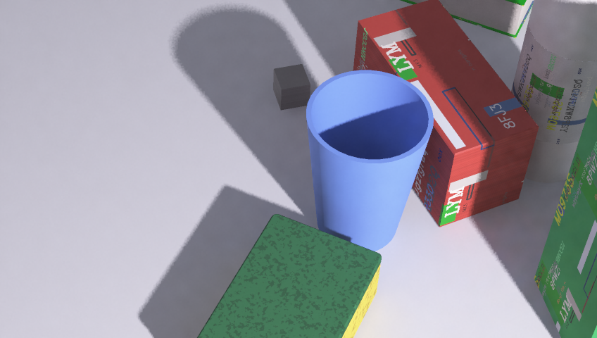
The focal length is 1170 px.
[request] Depth of the point at x=362, y=55 from the viewer?
[reply] The range from the camera to the point at x=362, y=55 is 80.0 centimeters.
[request] Which object has the greater depth, the box at pixel x=464, y=107 or the point at x=496, y=32?
[reply] Measured from the camera, the farther of the box at pixel x=464, y=107 and the point at x=496, y=32 is the point at x=496, y=32.
[request] distance from camera to the cup at pixel x=365, y=132?
[reply] In this image, the depth of the cup at pixel x=365, y=132 is roughly 74.6 centimeters.
[request] Which of the two, the point at x=285, y=321 or the cube at pixel x=291, y=86, is further from the camera?
[reply] In this photo, of the point at x=285, y=321 and the cube at pixel x=291, y=86, the more distant one is the cube at pixel x=291, y=86.
[request] Depth estimate for the point at x=551, y=236, please.
[reply] Looking through the camera, the point at x=551, y=236 is about 70.3 centimeters away.
[request] At what distance from the camera does the point at x=593, y=278 appear?
[reply] Along the camera's viewing axis, the point at x=593, y=278 is 65.3 centimeters out.
[request] Quick one: depth of the point at x=203, y=117?
[reply] From the lens, the point at x=203, y=117 is about 82.4 centimeters away.
